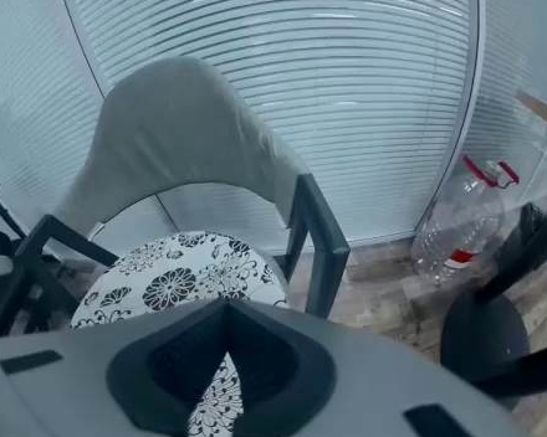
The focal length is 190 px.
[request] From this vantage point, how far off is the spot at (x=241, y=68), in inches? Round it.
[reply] 14 in
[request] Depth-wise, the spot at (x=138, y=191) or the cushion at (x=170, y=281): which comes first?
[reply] the cushion at (x=170, y=281)
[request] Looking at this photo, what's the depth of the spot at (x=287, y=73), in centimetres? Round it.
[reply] 36 cm
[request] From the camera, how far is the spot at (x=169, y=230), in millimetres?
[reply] 665 mm
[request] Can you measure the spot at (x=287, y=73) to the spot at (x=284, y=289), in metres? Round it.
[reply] 0.44 m
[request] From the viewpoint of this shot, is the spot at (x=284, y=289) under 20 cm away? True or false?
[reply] false
